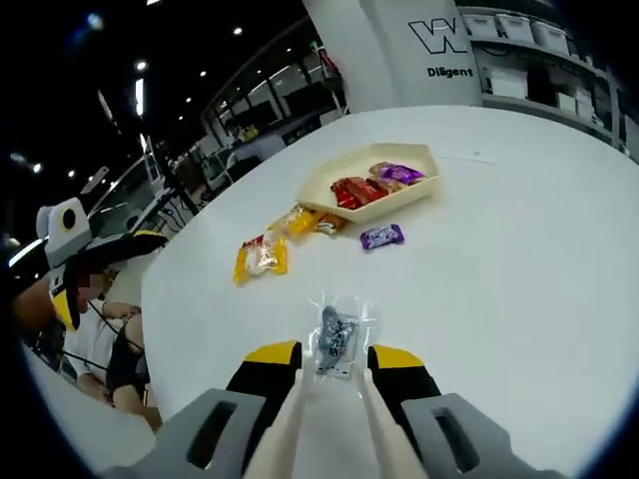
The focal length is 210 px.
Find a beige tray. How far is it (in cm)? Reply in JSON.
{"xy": [316, 195], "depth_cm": 32.5}
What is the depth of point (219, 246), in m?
0.354
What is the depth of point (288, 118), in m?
2.563
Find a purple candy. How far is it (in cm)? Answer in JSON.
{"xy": [373, 239], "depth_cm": 21.2}
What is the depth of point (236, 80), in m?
3.242
